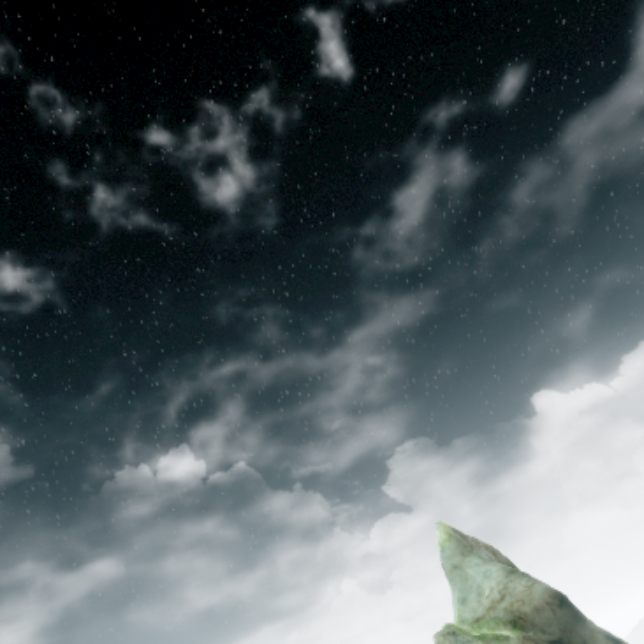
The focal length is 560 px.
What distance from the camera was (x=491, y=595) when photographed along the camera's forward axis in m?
37.2

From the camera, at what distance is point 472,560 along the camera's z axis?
1577 inches

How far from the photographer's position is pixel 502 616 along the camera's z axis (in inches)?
1415

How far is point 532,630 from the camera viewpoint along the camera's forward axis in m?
35.1

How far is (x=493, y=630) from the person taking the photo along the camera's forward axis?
3549 cm

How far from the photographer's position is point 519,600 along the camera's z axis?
119 feet
